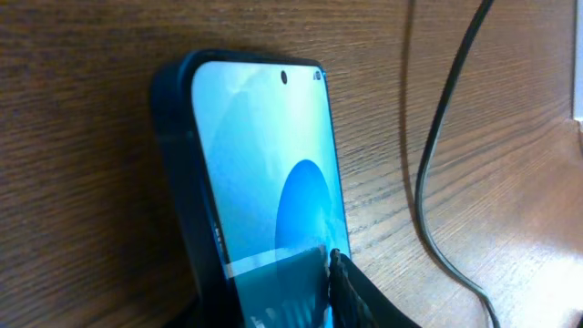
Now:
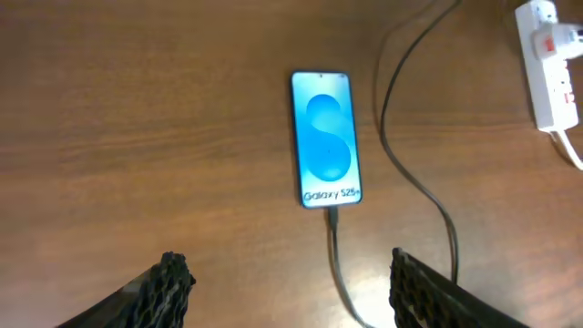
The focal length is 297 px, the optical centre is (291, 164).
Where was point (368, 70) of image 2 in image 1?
[390, 45]
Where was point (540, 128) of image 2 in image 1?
[574, 117]
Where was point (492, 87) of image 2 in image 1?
[545, 59]
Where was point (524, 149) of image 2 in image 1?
[560, 154]
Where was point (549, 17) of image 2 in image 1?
out of view
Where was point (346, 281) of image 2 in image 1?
out of view
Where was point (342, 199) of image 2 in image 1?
out of view
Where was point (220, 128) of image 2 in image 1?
out of view
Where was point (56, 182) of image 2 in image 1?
out of view
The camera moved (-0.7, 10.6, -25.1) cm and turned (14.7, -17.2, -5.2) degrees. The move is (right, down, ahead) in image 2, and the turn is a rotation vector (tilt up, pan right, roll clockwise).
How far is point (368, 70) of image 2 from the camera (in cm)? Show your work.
Same point in image 1: (390, 45)
Lens distortion: small
Without the rotation = (390, 45) rotated by (-14.7, 17.2, 5.2) degrees = (501, 130)
Disparity in x = 501 − 368 = 133 px
Pixels from centre = 501 − 291 = 210 px
Depth = (focal length × move right − pixels from centre × move ahead) ÷ disparity = (297 × (-0.7) − 210 × (-25.1)) ÷ 133 = (-207.9 − (-5271)) ÷ 133 = 5063.1 ÷ 133 = 38.1 cm
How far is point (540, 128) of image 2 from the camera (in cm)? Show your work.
Same point in image 1: (574, 117)
Lens distortion: small
Without the rotation = (574, 117) rotated by (-14.7, 17.2, 5.2) degrees = (825, 234)
Disparity in x = 825 − 540 = 285 px
Pixels from centre = 825 − 291 = 534 px
Depth = (focal length × move right − pixels from centre × move ahead) ÷ disparity = (297 × (-0.7) − 534 × (-25.1)) ÷ 285 = (-207.9 − (-13403.4)) ÷ 285 = 13195.5 ÷ 285 = 46.3 cm
